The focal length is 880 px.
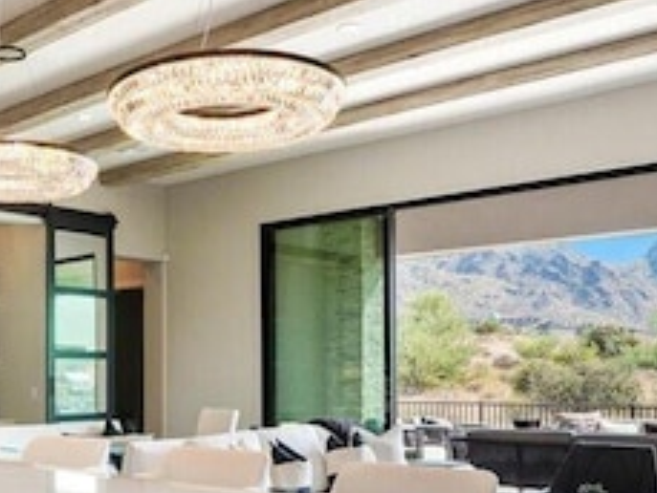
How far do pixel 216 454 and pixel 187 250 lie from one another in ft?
20.7

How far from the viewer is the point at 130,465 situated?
188 inches

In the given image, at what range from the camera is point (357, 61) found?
5.94 metres

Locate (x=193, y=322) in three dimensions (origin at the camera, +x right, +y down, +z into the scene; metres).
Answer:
(-1.44, 0.81, 9.23)

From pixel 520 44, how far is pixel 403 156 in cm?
219

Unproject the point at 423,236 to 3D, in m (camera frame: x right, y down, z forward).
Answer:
(1.04, -0.06, 11.20)

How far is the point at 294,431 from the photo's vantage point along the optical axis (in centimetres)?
685

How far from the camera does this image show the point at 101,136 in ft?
24.3

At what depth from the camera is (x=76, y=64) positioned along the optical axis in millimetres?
5940

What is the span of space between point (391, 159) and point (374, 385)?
1.98 meters

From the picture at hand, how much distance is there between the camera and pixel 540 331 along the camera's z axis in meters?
15.0

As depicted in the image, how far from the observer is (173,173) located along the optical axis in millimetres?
8643

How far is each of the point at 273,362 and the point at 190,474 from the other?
5428mm

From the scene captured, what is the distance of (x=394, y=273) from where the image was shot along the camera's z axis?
815 cm

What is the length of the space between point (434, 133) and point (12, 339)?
4.35 meters

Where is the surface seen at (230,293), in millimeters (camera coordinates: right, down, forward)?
(-1015, 491, 8977)

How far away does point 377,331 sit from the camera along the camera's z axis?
8.16m

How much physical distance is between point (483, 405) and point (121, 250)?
24.7 feet
